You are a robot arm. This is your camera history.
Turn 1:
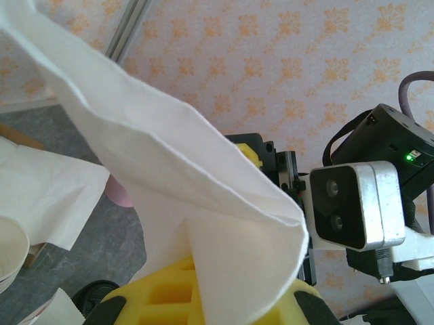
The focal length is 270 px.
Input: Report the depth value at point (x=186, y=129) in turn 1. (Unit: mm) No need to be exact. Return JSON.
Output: {"answer_mm": 73}
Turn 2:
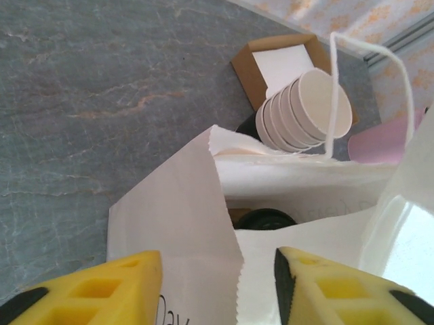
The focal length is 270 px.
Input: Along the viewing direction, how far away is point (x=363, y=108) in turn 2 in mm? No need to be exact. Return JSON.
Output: {"answer_mm": 697}
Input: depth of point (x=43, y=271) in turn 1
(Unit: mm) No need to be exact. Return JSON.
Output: {"answer_mm": 479}
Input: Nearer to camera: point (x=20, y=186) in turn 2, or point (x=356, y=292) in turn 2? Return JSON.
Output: {"answer": "point (x=356, y=292) in turn 2"}
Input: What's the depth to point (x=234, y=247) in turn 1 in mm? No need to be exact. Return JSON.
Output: {"answer_mm": 65}
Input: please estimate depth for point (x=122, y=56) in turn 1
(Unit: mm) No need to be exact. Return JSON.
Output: {"answer_mm": 781}
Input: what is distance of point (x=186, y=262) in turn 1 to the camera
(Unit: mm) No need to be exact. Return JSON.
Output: {"answer_mm": 78}
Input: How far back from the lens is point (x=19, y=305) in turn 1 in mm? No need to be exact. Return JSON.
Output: {"answer_mm": 431}
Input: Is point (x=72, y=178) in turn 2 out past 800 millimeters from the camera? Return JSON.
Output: {"answer": false}
